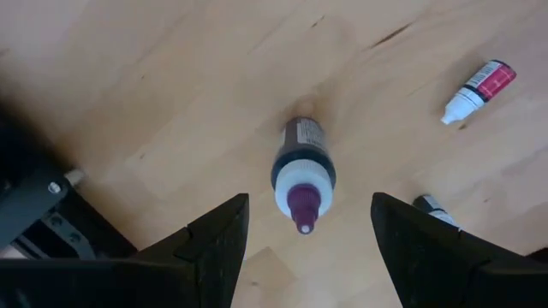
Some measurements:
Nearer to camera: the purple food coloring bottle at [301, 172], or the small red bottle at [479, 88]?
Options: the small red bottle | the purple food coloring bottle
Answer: the purple food coloring bottle
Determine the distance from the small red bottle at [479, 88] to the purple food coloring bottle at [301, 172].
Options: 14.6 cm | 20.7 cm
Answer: 14.6 cm
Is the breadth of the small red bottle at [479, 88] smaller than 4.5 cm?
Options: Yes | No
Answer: Yes
